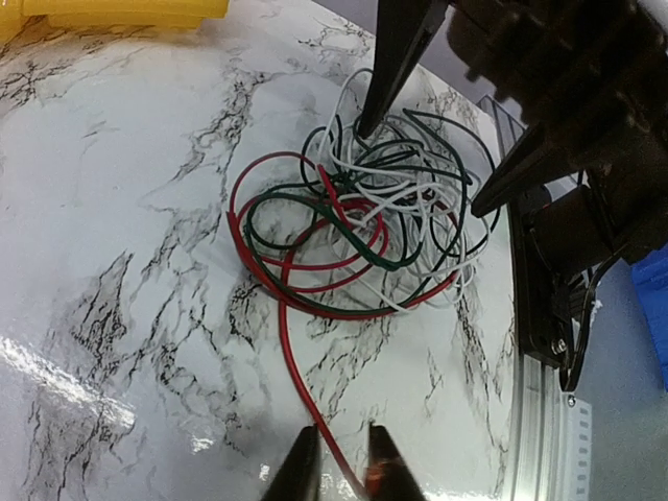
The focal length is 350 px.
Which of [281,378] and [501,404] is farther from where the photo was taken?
[501,404]

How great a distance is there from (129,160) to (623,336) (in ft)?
1.592

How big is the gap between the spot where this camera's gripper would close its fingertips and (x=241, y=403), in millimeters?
44

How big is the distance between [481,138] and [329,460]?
29.4 centimetres

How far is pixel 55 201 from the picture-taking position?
10.9 cm

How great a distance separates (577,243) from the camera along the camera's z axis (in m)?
0.219

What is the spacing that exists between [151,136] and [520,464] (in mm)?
266

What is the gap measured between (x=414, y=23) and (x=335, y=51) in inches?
6.60

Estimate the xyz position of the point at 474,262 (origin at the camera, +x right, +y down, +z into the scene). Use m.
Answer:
(0.085, 0.003, 0.213)

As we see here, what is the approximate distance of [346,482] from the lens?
0.121 metres

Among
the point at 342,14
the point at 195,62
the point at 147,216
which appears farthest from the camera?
the point at 342,14

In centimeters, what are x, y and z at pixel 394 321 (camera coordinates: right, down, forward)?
(2.5, 3.1, 16.4)

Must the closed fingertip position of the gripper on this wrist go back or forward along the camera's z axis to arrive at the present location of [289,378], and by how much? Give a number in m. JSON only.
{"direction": "forward", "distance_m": 0.037}

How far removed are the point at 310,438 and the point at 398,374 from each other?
7.9 cm

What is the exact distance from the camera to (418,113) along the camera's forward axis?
0.855 feet

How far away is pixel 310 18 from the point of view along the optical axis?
0.845 feet

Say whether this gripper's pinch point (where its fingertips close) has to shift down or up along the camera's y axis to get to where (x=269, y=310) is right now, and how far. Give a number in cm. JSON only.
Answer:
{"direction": "up", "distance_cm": 3.2}

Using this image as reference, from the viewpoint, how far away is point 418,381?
15.6 cm

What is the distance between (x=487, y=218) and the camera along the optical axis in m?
0.244

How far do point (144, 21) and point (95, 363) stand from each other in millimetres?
194

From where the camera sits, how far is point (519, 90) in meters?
0.099

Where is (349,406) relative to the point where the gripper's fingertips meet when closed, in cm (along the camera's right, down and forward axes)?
(0.3, 0.8, 4.3)

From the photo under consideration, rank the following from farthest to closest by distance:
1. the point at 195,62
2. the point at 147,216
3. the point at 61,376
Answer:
the point at 195,62 > the point at 147,216 > the point at 61,376

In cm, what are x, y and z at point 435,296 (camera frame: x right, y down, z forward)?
(5.1, 2.1, 18.5)

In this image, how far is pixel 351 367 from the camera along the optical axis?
144 millimetres

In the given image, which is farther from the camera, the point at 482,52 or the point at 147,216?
the point at 147,216
